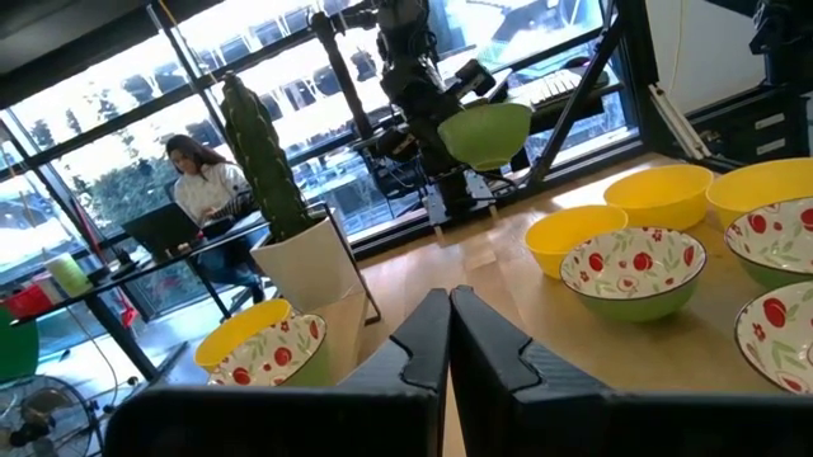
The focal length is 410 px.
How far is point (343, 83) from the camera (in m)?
1.29
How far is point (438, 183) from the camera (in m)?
0.76
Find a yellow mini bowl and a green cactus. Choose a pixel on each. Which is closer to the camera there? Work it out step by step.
Yellow mini bowl: at (775, 182), depth ~ 43.5 cm
Green cactus: at (252, 135), depth ~ 57.0 cm
Depths: 43.5 < 57.0
Answer: yellow mini bowl
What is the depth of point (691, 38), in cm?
263.9
